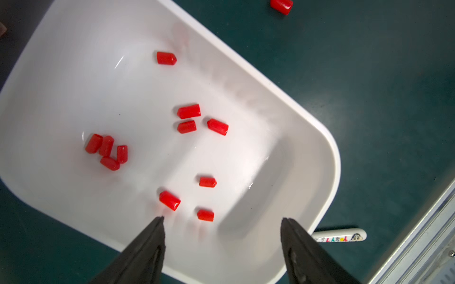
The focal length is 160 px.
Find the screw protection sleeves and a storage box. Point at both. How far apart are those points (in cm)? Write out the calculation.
Screw protection sleeves: at (188, 111), depth ≈ 17.0 cm
Storage box: at (74, 73), depth ≈ 14.6 cm
Difference in the image plane ≈ 10.4 cm
Depth difference = 17.0 − 14.6 = 2.4 cm
Total distance = √(difference in the image plane² + depth difference²) = √(10.4² + 2.4²) = 10.7 cm
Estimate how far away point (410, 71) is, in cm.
20.5
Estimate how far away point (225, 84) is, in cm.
17.4
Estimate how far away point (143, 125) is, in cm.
17.0
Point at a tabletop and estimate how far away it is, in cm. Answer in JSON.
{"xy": [369, 98], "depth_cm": 20.2}
